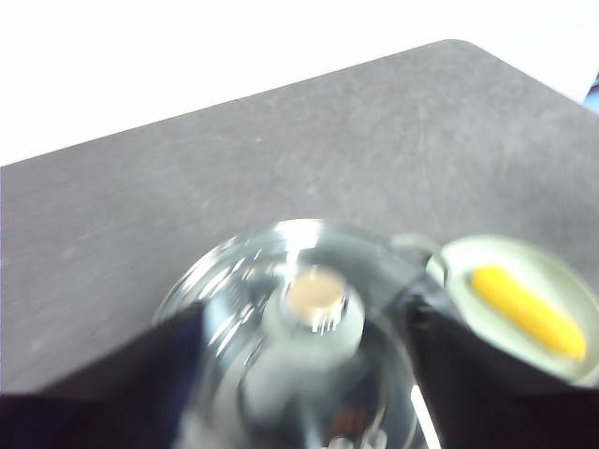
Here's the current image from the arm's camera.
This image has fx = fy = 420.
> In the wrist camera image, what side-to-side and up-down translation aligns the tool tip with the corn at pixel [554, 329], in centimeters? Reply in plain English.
26.2 cm to the right and 19.0 cm down in the end effector's frame.
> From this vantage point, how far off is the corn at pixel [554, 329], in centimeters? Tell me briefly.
I'd say 45.2 cm.
